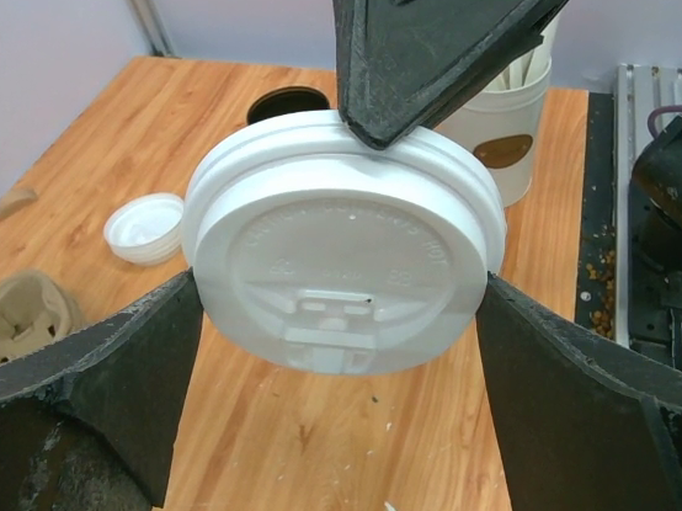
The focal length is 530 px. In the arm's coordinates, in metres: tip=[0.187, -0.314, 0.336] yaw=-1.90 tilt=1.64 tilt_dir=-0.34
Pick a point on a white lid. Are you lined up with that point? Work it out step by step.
White lid: at (345, 237)
Spot straight below the gripper: (340, 285)
Error right in the picture: about 0.005 m
Error up in the picture: about -0.007 m, after correcting for the viewing angle (in raw pixels, the point is above the landing spot)
Picture right, in the arm's axes = (cos(yaw), sin(yaw)) = (cos(-1.90), sin(-1.90)) = (-0.323, -0.946)
Picture up, in the arm's axes = (-sin(yaw), cos(yaw)) = (0.946, -0.323)
Move = error right * picture right + error up * picture up = 0.005 * (-0.323, -0.946) + (-0.007) * (0.946, -0.323) = (-0.008, -0.002) m
Target = tip + move = (0.187, -0.314) + (-0.008, -0.002) = (0.179, -0.316) m
Length of the move = sqrt((-0.008)^2 + (-0.002)^2) = 0.008 m
Lined up (within 0.02 m)? 0.008 < 0.02, so yes
